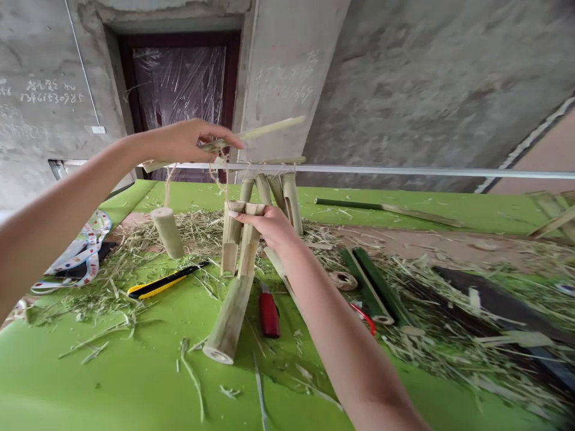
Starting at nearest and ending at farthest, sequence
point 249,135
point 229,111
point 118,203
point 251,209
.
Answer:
point 249,135 < point 251,209 < point 118,203 < point 229,111

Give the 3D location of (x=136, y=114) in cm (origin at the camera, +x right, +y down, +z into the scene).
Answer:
(-133.1, -128.3, 140.5)

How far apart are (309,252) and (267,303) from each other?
179 mm

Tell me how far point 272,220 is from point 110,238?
518 mm

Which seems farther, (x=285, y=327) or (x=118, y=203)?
(x=118, y=203)

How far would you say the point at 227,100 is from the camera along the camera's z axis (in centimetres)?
159.1

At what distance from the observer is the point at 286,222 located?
1.029ft

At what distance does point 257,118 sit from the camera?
1502mm

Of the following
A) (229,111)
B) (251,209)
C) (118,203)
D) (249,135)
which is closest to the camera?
(249,135)

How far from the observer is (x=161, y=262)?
0.402m

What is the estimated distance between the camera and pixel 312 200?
1142 mm

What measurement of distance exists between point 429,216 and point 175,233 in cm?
115.2

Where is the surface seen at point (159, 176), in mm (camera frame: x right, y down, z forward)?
(-1356, -600, 1799)

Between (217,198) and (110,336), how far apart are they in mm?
865

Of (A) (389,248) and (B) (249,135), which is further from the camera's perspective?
(A) (389,248)

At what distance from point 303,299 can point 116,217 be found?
716 millimetres

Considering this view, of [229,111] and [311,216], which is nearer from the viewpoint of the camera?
[311,216]

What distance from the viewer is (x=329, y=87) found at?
1.828m

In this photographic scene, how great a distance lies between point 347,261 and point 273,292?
248mm

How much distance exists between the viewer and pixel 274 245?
1.017 ft

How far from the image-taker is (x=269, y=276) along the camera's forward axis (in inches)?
18.32

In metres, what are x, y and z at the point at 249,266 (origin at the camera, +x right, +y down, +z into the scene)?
(-0.071, 0.135, 0.384)

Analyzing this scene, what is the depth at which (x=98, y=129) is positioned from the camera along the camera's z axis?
1.222m
